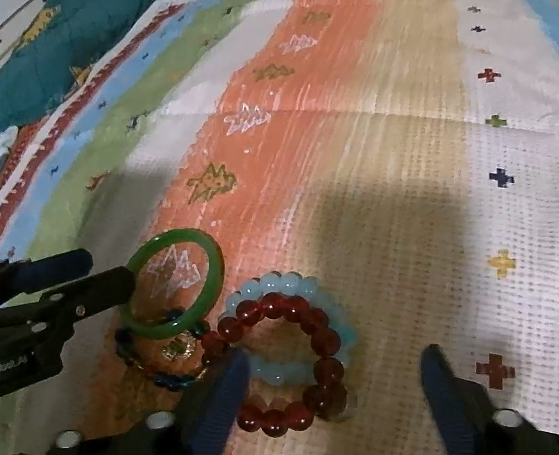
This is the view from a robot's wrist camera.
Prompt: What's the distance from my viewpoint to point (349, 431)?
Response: Somewhere near 13.0 cm.

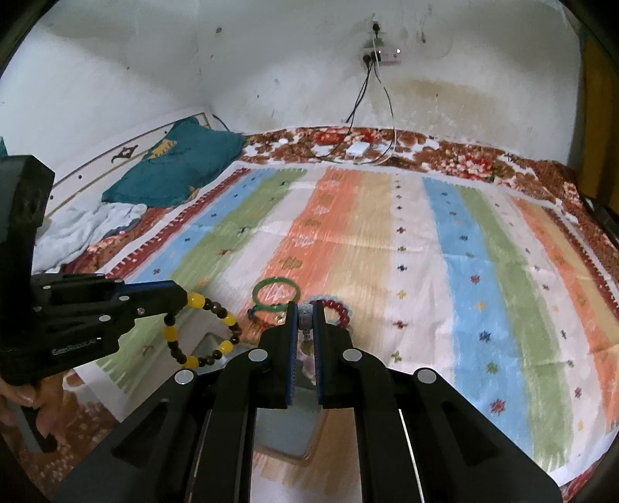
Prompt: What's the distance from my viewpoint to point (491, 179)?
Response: Somewhere near 67.4 cm.

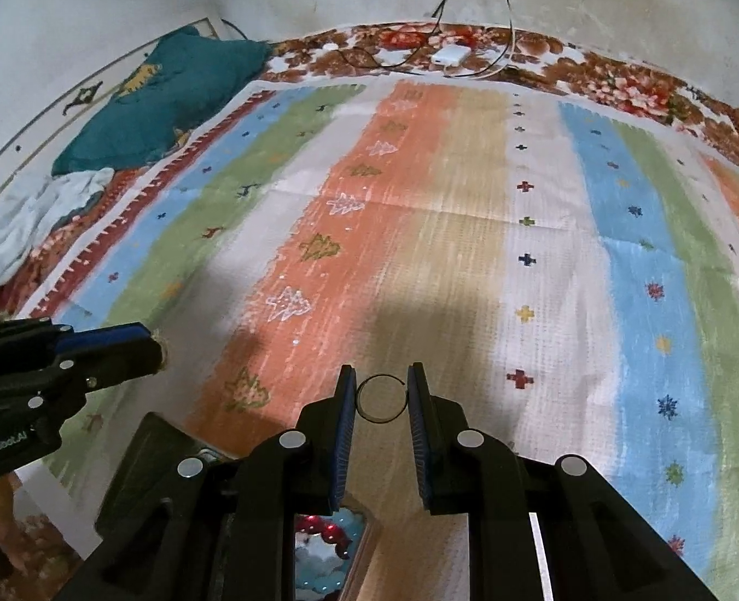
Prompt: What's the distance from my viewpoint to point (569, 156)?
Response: Somewhere near 37.7 cm.

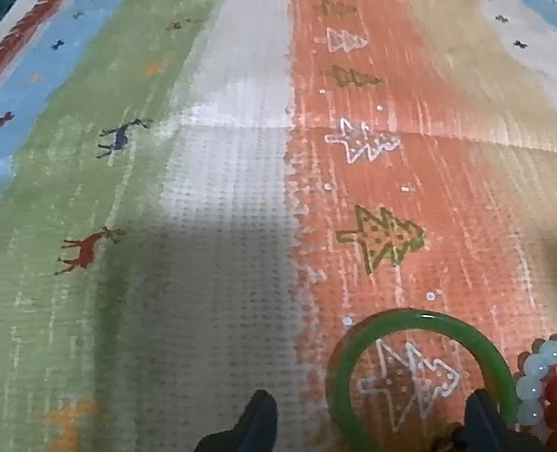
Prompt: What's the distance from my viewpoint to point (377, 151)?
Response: Somewhere near 22.1 cm.

